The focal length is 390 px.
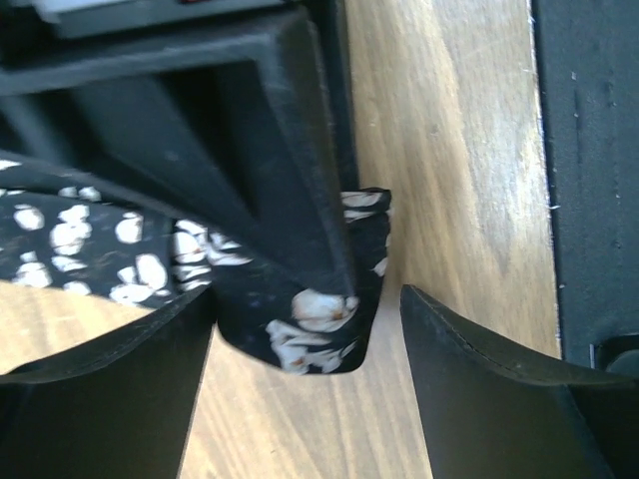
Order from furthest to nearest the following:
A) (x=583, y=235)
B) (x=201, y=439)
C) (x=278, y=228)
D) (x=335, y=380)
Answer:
(x=201, y=439) → (x=335, y=380) → (x=583, y=235) → (x=278, y=228)

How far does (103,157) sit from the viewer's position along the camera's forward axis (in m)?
0.094

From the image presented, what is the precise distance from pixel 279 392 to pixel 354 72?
0.467 ft

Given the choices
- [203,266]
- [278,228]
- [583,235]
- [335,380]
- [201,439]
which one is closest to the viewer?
[278,228]

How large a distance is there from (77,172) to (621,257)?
16.8cm

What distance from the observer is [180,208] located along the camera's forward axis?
99 millimetres

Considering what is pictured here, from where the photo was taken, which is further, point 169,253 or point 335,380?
point 335,380

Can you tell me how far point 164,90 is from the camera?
7.5 centimetres

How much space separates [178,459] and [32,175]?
0.131 meters

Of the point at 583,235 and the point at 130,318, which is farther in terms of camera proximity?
the point at 130,318

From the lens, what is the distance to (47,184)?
0.534 ft

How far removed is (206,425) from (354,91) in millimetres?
177

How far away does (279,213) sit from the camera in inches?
3.88

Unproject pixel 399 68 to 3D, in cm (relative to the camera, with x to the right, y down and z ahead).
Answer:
(2.6, -5.9, 12.9)

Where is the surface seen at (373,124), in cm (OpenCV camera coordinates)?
(1.8, -4.2, 13.7)

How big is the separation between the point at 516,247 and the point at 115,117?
13.2 centimetres

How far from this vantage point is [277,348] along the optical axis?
129 millimetres

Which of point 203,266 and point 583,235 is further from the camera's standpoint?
point 203,266

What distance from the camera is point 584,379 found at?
0.060 meters

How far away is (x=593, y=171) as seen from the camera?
128 mm

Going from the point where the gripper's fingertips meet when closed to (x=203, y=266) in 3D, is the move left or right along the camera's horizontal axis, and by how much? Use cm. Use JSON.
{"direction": "left", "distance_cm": 4.1}

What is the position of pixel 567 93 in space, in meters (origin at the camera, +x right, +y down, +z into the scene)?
(0.078, -0.048, 0.122)

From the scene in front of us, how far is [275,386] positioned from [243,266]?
0.086 metres

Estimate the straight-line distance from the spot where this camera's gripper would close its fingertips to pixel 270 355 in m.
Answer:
0.028

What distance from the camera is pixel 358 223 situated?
119 mm

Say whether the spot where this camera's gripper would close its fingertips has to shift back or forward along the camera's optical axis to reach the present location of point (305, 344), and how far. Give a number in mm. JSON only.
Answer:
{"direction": "back", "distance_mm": 22}

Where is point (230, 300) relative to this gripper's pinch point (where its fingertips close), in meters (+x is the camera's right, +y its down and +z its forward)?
(-0.024, 0.000, -0.020)
